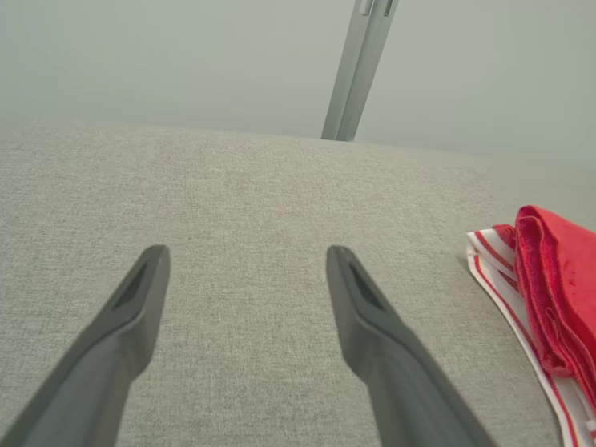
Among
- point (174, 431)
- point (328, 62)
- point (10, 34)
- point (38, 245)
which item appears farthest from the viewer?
point (328, 62)

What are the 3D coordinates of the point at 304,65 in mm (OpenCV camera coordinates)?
(11, -260, 661)

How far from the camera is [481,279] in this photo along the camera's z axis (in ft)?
0.912

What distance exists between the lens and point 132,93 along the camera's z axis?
2.016ft

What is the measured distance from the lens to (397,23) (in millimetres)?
645

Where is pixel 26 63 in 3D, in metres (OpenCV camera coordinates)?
(-0.412, -0.247, 0.544)

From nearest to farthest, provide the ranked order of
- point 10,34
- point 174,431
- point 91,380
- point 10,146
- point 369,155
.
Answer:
point 91,380, point 174,431, point 10,146, point 369,155, point 10,34

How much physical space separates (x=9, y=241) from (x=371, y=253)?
231mm

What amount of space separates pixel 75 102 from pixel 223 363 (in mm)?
592

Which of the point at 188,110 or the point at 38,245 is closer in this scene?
the point at 38,245

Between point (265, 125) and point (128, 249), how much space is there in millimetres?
518

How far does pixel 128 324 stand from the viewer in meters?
0.078

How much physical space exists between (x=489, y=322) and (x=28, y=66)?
675 mm

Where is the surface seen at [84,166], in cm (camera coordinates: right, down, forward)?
(-16.7, -4.6, 28.9)

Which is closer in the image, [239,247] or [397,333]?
[397,333]

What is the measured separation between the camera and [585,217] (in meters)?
0.398

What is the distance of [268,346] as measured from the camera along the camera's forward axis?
0.198 m

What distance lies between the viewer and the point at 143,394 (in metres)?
0.162

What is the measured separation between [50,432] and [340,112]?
0.713 meters

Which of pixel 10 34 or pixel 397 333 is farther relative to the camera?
pixel 10 34

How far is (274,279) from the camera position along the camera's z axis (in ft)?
0.769

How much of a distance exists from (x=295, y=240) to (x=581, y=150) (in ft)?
2.782

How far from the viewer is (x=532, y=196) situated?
410 millimetres
